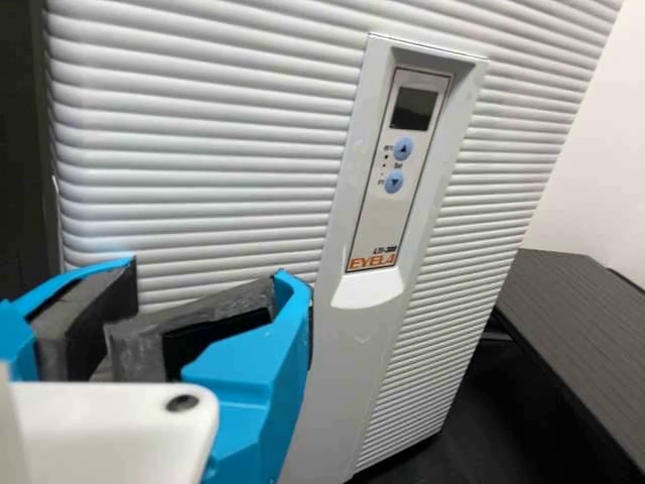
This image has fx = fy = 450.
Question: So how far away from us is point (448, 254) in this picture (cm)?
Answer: about 30.3 cm

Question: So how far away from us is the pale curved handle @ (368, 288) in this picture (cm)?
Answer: about 27.6 cm

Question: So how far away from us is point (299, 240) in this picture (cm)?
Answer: about 23.2 cm

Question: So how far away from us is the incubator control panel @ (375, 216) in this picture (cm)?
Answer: about 25.2 cm

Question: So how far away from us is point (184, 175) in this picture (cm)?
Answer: about 18.7 cm

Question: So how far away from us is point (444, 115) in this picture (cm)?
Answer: about 24.2 cm

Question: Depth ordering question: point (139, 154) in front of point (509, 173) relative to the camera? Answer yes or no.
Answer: yes

